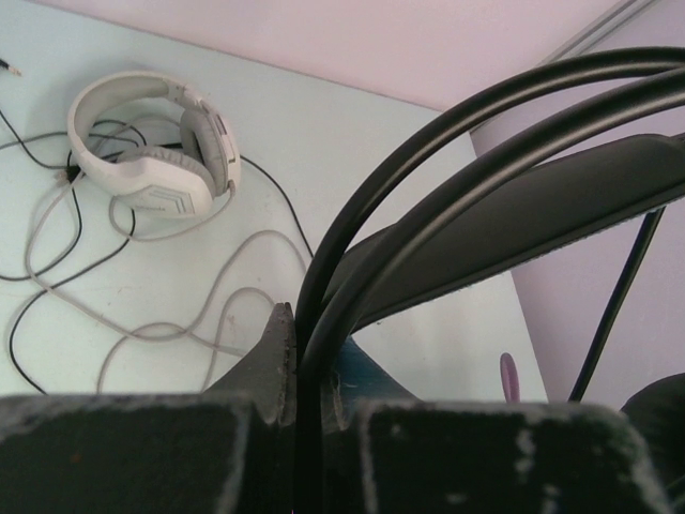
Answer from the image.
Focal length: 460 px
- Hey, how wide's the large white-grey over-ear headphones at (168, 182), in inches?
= 8.0
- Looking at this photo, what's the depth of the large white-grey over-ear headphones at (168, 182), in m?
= 0.509
